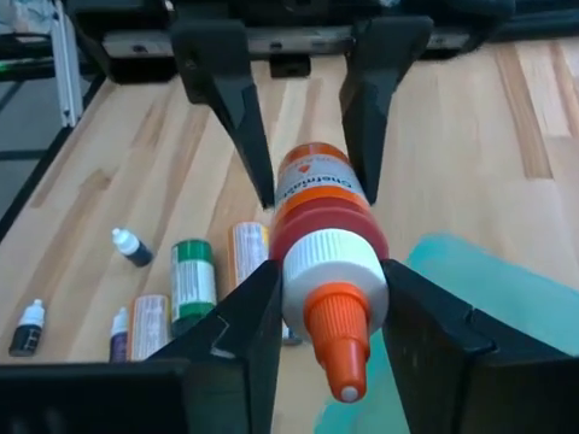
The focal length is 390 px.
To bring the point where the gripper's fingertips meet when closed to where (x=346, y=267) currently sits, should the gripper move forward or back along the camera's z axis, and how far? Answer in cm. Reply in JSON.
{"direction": "back", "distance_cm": 1.8}

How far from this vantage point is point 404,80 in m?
0.456

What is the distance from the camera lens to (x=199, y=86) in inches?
6.98

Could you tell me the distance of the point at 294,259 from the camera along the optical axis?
97mm

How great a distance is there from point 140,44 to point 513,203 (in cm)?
31.1

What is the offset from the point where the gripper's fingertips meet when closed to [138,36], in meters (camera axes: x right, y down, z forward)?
(-0.077, -0.094, 0.057)

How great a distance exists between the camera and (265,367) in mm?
78

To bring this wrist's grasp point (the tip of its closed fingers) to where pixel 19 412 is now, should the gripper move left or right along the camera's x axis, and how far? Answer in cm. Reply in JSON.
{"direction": "left", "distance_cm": 3.9}

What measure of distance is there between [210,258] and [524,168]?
29.3 cm

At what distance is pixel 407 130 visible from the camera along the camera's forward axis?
407mm

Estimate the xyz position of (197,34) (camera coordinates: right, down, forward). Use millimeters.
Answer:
(-35, -70, 152)

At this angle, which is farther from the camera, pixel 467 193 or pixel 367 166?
pixel 467 193

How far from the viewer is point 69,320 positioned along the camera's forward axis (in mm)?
352

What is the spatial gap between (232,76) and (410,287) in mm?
115

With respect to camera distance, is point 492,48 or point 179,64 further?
point 492,48

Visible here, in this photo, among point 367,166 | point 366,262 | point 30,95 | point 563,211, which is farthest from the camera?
point 30,95

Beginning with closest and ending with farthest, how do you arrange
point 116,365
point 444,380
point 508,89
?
point 116,365
point 444,380
point 508,89

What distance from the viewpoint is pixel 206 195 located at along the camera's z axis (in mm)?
408

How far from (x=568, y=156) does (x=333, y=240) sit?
14.10 inches

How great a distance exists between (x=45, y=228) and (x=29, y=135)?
2.144m

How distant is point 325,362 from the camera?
0.263 feet

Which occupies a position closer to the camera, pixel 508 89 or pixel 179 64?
pixel 179 64

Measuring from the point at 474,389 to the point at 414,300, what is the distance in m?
0.025

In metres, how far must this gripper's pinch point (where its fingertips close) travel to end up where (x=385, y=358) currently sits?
0.198

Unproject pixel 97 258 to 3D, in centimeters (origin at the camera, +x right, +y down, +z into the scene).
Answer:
(-18.7, 4.1, 38.7)

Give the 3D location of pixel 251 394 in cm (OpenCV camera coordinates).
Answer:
(-0.6, 3.0, 6.7)

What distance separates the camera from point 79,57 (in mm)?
551
